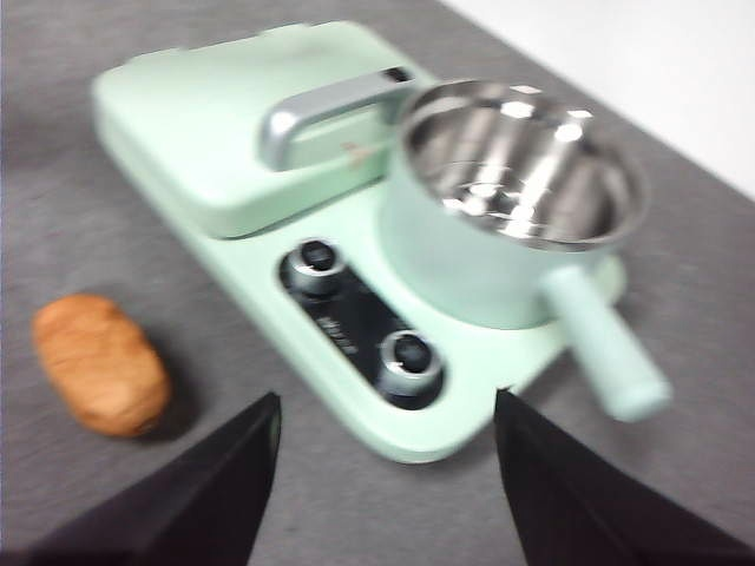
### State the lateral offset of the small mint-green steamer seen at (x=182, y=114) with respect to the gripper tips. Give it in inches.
left: 5.5 in

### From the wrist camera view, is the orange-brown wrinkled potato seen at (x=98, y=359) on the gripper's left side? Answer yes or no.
yes

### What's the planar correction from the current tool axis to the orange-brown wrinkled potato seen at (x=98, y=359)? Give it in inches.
left: 6.2 in; down: 2.8 in

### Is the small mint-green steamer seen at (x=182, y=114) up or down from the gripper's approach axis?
up

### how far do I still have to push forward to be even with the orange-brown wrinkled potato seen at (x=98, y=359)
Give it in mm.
151 mm

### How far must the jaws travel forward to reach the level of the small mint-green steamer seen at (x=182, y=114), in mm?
277 mm

